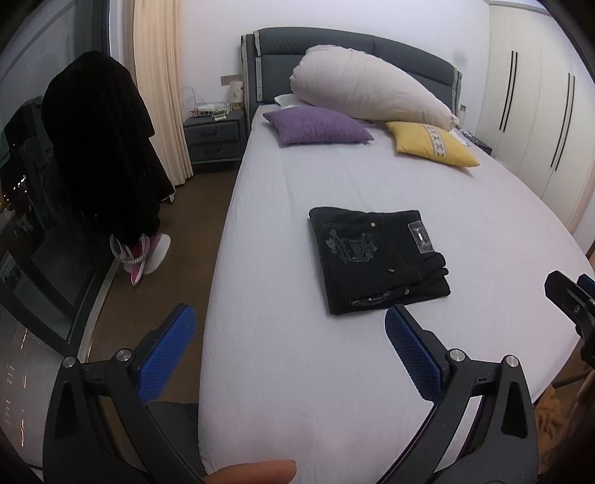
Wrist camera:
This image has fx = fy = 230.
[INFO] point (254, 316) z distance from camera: 34.5 cm
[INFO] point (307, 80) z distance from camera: 116.6 cm
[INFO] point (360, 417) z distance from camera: 22.6 cm
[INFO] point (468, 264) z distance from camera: 43.3 cm
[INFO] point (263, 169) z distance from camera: 72.1 cm
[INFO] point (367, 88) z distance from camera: 107.9 cm
